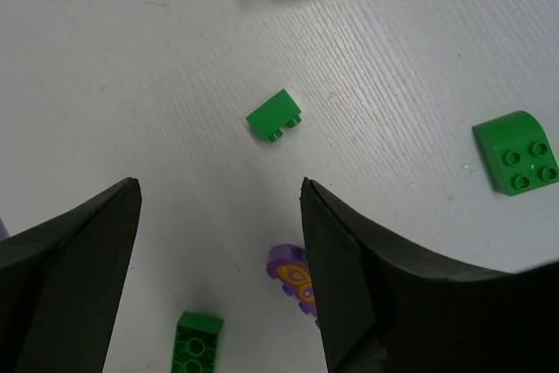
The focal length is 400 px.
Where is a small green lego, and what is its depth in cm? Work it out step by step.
Pixel: (513, 141)
Endpoints: (504, 116), (530, 190)
Apparent size = sqrt((530 - 504)**2 + (190 - 116)**2) = 78 px
Real size ~ 5.0 cm
Distance from the camera = focal length * real size / apparent size = 400 * 5.0 / 78 = 25.6 cm
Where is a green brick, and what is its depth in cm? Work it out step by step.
Pixel: (199, 330)
Endpoints: (174, 345), (216, 352)
Apparent size = sqrt((216 - 174)**2 + (352 - 345)**2) = 43 px
Real size ~ 3.1 cm
Distance from the camera = focal length * real size / apparent size = 400 * 3.1 / 43 = 28.8 cm
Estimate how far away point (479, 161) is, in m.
0.27
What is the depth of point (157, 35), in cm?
29.9
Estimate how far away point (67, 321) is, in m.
0.09
